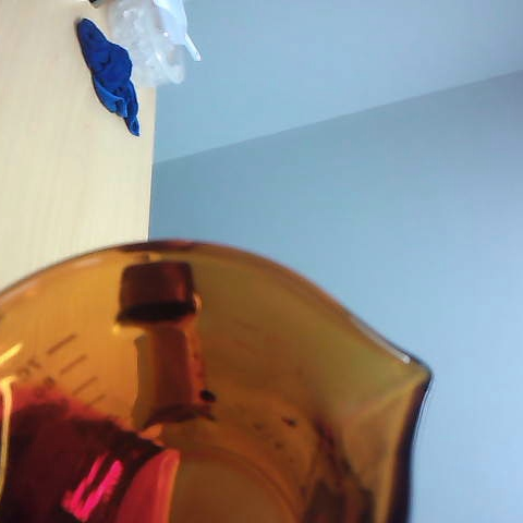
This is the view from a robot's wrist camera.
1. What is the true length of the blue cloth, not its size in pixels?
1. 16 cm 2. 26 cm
1. 16 cm
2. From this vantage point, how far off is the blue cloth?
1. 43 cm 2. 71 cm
2. 71 cm
